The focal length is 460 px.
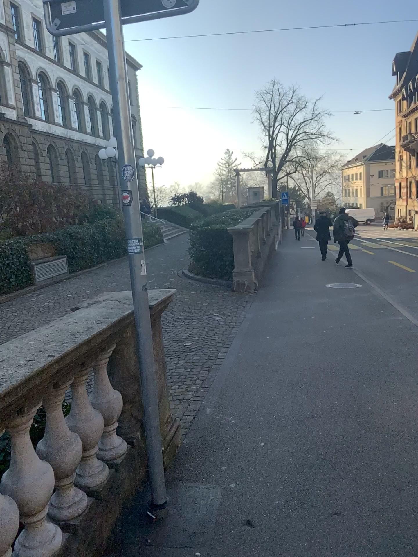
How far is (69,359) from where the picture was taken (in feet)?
6.03

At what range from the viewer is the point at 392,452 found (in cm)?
293

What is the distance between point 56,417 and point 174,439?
1371 millimetres

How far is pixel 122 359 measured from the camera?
2.85m

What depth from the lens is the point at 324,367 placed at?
4.51m

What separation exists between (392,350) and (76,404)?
150 inches

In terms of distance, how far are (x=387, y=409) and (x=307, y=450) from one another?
96 centimetres

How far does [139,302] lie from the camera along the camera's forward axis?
2480 millimetres

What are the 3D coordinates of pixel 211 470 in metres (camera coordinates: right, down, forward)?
(0.02, 1.19, 2.79)

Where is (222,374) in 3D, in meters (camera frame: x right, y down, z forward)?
(0.14, 0.99, 4.50)

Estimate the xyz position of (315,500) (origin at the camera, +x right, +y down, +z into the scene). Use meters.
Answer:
(0.57, 1.22, 2.47)

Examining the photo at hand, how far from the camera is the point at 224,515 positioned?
2365 mm

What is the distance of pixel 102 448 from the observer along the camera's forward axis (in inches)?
99.3

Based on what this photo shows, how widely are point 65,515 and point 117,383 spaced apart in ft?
3.10

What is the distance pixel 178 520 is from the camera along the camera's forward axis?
2.34m

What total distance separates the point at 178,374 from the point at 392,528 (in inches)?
106

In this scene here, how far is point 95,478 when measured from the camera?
7.21 feet
